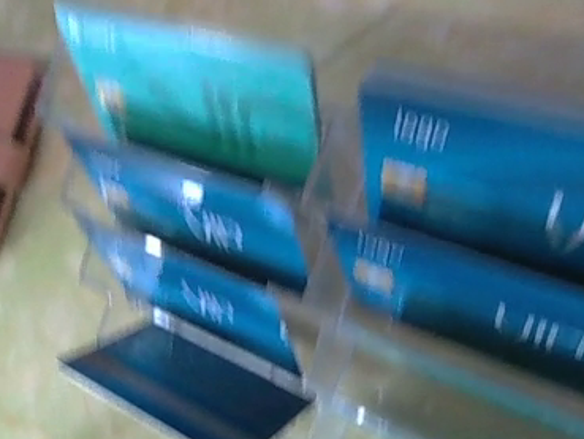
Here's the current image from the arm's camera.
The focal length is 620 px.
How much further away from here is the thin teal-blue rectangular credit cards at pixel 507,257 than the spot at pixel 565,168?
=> approximately 2.4 centimeters
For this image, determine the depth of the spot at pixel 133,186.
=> approximately 19.6 centimeters
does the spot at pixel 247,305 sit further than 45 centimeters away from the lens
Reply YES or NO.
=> NO
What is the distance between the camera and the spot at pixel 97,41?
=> approximately 17.9 centimeters
